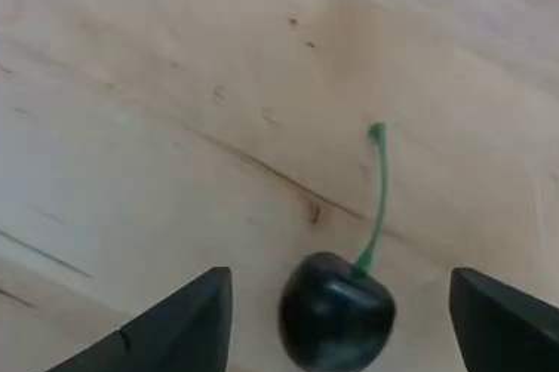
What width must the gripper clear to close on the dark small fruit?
0.023 meters.
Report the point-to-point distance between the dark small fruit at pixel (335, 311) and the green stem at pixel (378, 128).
0.043 meters.
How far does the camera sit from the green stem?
0.110 meters.
